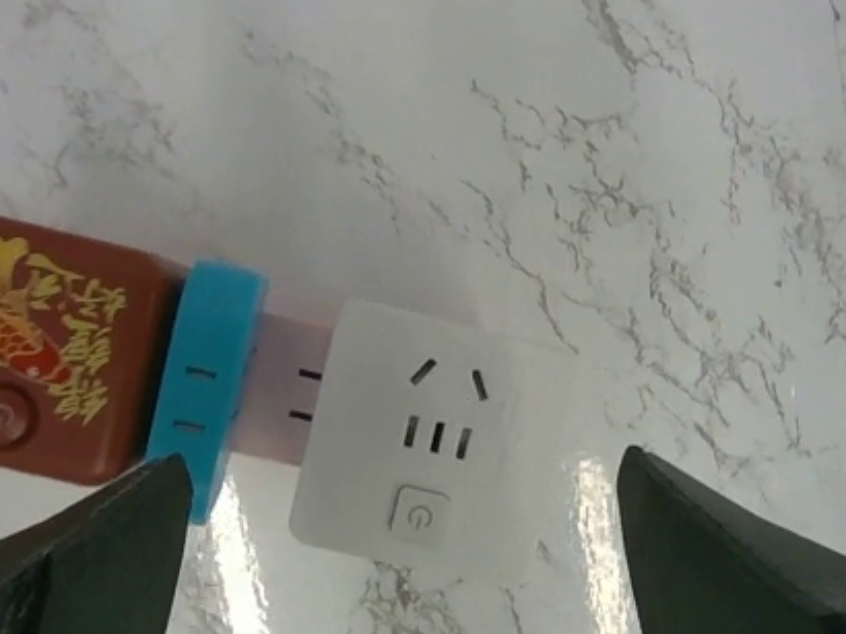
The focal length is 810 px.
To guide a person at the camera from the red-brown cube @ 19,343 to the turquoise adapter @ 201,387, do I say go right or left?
right
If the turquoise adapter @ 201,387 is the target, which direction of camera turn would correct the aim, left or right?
left
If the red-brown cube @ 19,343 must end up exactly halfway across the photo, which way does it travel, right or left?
right
